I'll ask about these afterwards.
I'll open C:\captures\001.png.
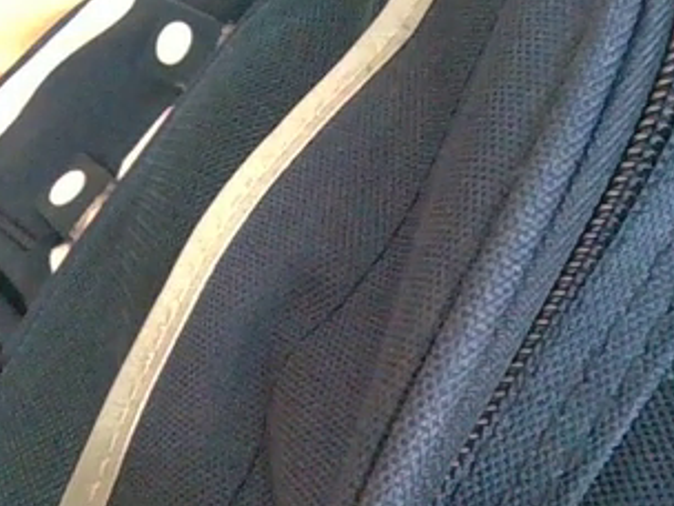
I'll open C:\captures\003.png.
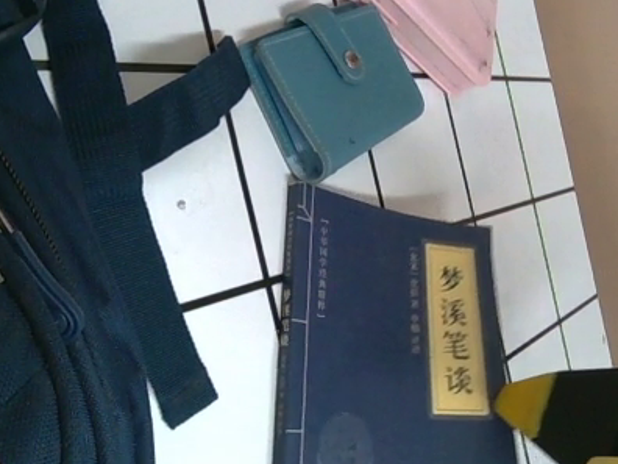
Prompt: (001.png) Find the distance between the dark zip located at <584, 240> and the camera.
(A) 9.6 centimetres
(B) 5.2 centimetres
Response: A

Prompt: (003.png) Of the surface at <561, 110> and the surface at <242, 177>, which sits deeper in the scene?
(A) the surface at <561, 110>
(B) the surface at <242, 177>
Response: A

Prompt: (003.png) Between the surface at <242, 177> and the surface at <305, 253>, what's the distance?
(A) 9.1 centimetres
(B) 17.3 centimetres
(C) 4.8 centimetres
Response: C

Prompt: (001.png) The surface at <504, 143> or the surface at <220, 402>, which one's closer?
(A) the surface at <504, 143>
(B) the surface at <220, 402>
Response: A

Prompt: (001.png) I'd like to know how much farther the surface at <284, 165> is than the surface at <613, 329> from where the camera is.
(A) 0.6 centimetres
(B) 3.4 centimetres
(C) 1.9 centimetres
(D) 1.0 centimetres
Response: B

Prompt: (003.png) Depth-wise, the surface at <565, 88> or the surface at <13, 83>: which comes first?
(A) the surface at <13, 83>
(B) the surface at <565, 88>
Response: A

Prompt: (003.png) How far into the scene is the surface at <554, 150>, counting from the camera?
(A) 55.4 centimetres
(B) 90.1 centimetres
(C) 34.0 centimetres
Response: A

